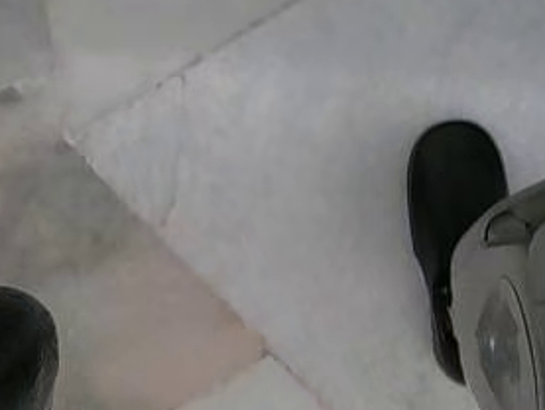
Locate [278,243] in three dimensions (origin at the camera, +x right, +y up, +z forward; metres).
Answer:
(0.005, -0.031, 0.615)

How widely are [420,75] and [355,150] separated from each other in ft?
0.23

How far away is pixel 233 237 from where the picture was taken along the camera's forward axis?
0.62m

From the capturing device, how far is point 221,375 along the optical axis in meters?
0.63

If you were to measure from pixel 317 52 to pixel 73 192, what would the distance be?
0.715ft

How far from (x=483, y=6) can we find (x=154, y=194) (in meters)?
0.28

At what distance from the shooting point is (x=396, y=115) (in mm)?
594

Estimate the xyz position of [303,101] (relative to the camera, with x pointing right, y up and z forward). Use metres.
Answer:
(0.024, 0.075, 0.602)

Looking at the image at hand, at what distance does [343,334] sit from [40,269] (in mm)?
251

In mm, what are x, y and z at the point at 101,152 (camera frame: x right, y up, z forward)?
(-133, 40, 626)

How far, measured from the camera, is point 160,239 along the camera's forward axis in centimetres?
62.7

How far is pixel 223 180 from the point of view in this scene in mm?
615

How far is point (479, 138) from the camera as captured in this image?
57.6 centimetres

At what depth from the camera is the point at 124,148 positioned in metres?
0.62

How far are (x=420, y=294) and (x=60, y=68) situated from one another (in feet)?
1.07

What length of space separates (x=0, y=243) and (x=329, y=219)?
0.881ft

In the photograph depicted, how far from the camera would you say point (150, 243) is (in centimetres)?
62.8

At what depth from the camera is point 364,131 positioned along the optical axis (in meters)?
0.60
